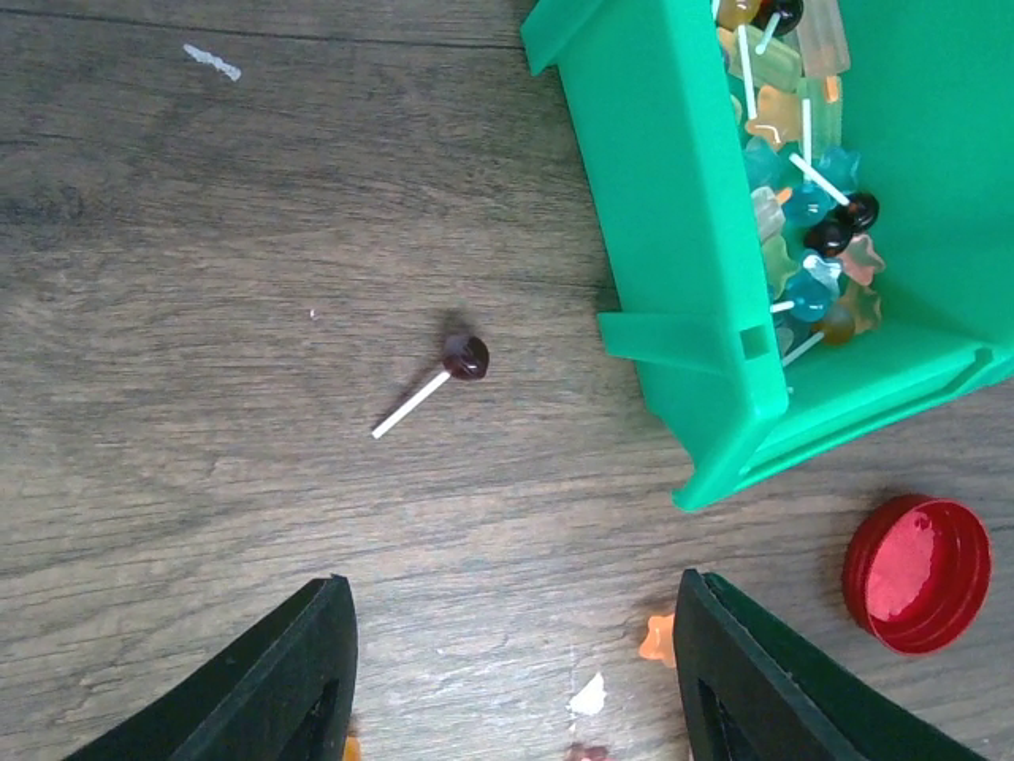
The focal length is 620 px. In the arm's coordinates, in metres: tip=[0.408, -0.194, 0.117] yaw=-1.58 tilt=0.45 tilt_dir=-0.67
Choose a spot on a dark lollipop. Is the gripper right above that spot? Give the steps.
Dark lollipop: at (465, 359)
Going straight down, the gripper lands at: (422, 468)
Error right in the picture ≈ 0.012 m
Error up in the picture ≈ 0.035 m
Picture right, in the arm's axes = (cos(yaw), sin(yaw)) = (cos(-1.58), sin(-1.58)) = (-0.009, -1.000)
Picture up, in the arm's axes = (-sin(yaw), cos(yaw)) = (1.000, -0.009)
Move = error right × picture right + error up × picture up = 0.012 × (-0.009, -1.000) + 0.035 × (1.000, -0.009) = (0.035, -0.012) m
New position = tip + move = (0.408, -0.194) + (0.035, -0.012) = (0.443, -0.206) m
Distance to move = √(0.035² + (-0.012)²) = 0.037 m
Lined up (within 0.02 m)? 0.037 ≥ 0.02, so no
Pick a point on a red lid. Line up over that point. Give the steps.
Red lid: at (916, 571)
Going straight down, the gripper lands at: (422, 468)
Error right in the picture ≈ 0.208 m
Error up in the picture ≈ -0.059 m
Picture right, in the arm's axes = (cos(yaw), sin(yaw)) = (cos(-1.58), sin(-1.58)) = (-0.009, -1.000)
Picture up, in the arm's axes = (-sin(yaw), cos(yaw)) = (1.000, -0.009)
Move = error right × picture right + error up × picture up = 0.208 × (-0.009, -1.000) + (-0.059) × (1.000, -0.009) = (-0.061, -0.207) m
New position = tip + move = (0.408, -0.194) + (-0.061, -0.207) = (0.347, -0.401) m
Distance to move = √((-0.061)² + (-0.207)²) = 0.216 m
Already lined up (within 0.02 m)? 0.216 ≥ 0.02, so no
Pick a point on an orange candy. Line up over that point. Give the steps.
Orange candy: at (658, 638)
Going straight down, the gripper lands at: (422, 468)
Error right in the picture ≈ 0.084 m
Error up in the picture ≈ -0.067 m
Picture right, in the arm's axes = (cos(yaw), sin(yaw)) = (cos(-1.58), sin(-1.58)) = (-0.009, -1.000)
Picture up, in the arm's axes = (-sin(yaw), cos(yaw)) = (1.000, -0.009)
Move = error right × picture right + error up × picture up = 0.084 × (-0.009, -1.000) + (-0.067) × (1.000, -0.009) = (-0.068, -0.083) m
New position = tip + move = (0.408, -0.194) + (-0.068, -0.083) = (0.340, -0.277) m
Distance to move = √((-0.068)² + (-0.083)²) = 0.107 m
Already lined up (within 0.02 m)? 0.107 ≥ 0.02, so no
